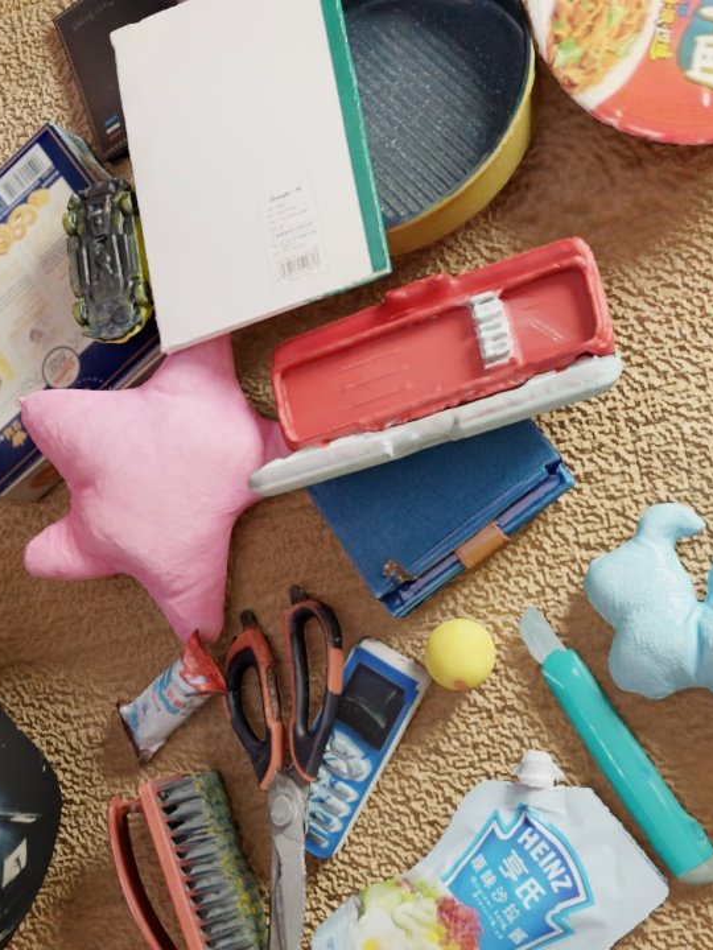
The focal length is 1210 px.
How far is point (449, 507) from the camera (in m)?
0.68
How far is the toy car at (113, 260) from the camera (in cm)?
73.2
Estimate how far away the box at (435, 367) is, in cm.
66.0
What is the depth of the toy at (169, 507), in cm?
72.9
